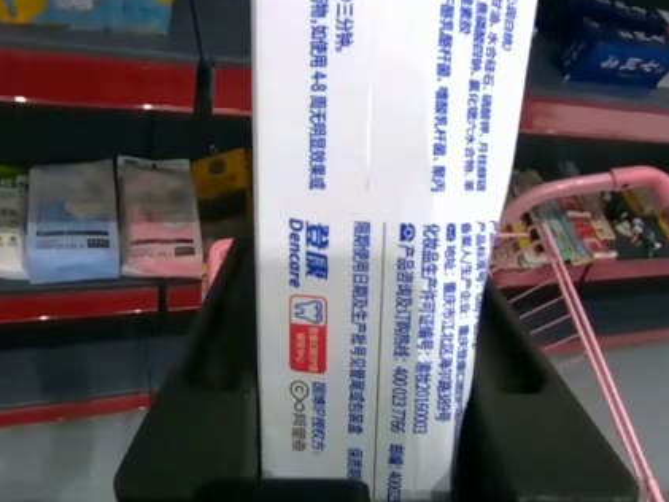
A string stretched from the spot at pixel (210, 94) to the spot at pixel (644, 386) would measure 65 inches.
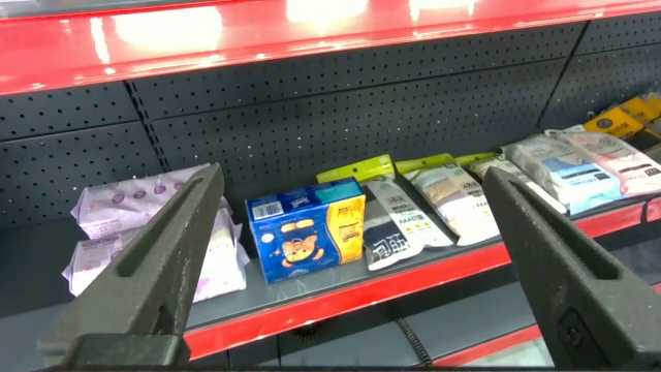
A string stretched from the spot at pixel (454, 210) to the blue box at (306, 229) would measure 12 inches.
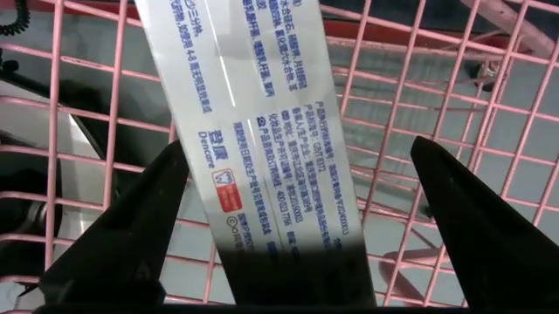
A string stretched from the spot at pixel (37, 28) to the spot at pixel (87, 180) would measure 17 inches.
